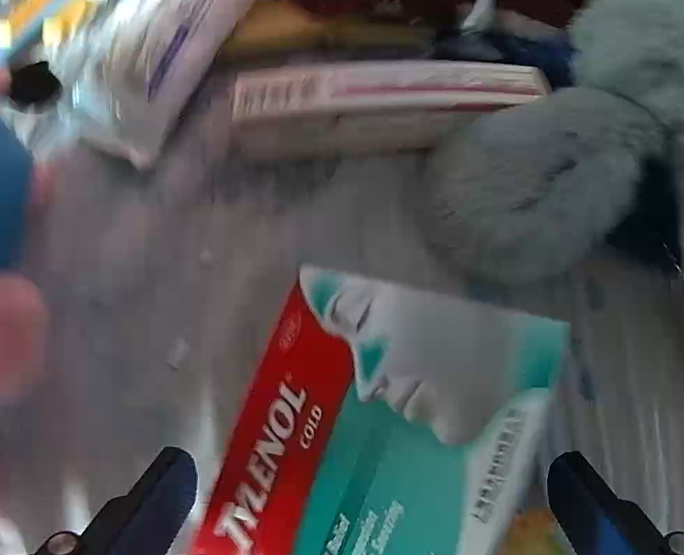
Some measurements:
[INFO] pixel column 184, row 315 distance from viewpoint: 14 cm
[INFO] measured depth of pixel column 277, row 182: 15 cm
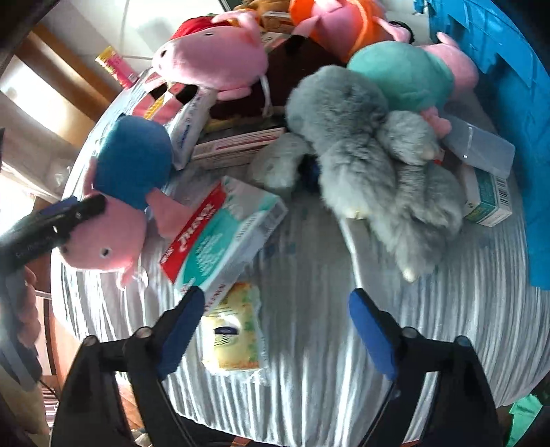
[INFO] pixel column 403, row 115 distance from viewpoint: 9 cm
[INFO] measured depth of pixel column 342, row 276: 15 cm
